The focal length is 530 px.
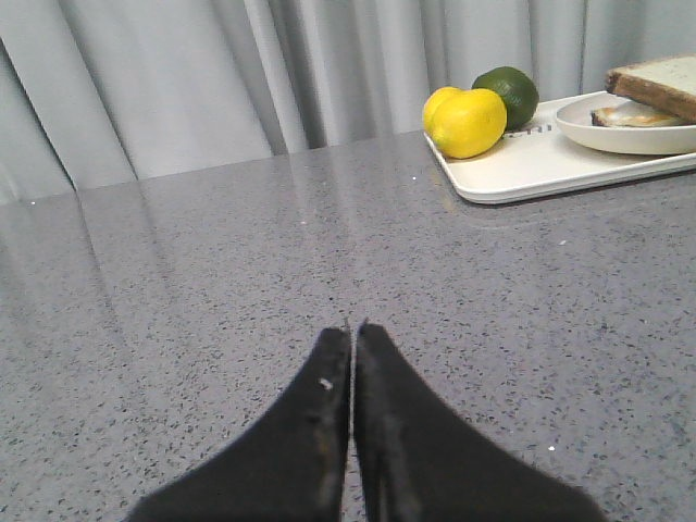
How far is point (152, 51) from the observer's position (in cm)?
66.6

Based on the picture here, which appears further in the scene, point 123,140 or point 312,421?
point 123,140

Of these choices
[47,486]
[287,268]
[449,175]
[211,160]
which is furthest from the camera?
[211,160]

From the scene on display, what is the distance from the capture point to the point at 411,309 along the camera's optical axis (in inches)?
11.66

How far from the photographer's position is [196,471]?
6.4 centimetres

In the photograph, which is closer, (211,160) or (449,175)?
(449,175)

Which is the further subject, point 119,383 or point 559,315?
point 119,383

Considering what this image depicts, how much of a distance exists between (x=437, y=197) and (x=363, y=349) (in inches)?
13.96

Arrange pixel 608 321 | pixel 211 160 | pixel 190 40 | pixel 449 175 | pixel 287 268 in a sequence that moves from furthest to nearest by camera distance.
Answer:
1. pixel 211 160
2. pixel 190 40
3. pixel 449 175
4. pixel 287 268
5. pixel 608 321

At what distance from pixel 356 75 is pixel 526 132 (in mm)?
248

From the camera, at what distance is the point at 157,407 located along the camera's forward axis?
0.261 meters

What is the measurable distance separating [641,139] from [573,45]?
1.045 feet

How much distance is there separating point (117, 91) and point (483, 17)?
18.61 inches

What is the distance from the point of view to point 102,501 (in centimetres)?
21.2

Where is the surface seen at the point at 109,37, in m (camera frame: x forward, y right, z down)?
(0.670, -0.299, -0.248)

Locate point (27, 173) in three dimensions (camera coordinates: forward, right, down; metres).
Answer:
(0.726, -0.434, -0.086)

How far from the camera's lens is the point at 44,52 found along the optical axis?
2.139 feet

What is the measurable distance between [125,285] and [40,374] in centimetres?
10.5

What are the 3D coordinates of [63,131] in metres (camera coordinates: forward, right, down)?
(0.694, -0.368, -0.136)

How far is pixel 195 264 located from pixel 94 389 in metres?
0.147

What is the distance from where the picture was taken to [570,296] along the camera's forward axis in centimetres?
27.7

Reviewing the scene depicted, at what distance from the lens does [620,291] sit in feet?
0.890

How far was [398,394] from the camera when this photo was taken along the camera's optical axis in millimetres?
84
